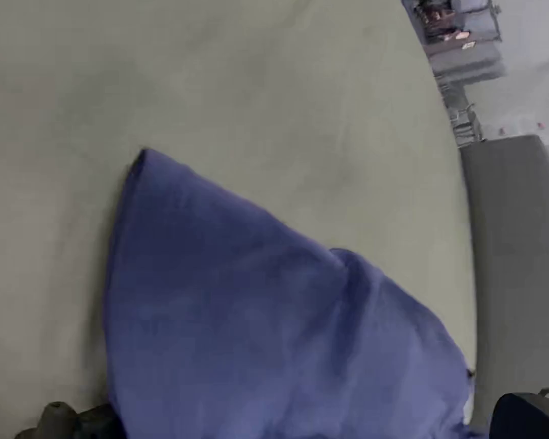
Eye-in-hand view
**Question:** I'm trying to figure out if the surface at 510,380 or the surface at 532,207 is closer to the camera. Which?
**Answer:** The surface at 510,380

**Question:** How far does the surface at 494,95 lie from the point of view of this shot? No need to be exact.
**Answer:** Approx. 5853 millimeters

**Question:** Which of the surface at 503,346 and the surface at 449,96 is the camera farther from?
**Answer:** The surface at 449,96

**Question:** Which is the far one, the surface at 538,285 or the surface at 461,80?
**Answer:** The surface at 461,80

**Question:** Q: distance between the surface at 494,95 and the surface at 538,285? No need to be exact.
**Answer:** Approx. 7920 millimeters

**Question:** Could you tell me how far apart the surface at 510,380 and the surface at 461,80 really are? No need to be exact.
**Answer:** Approx. 6612 millimeters

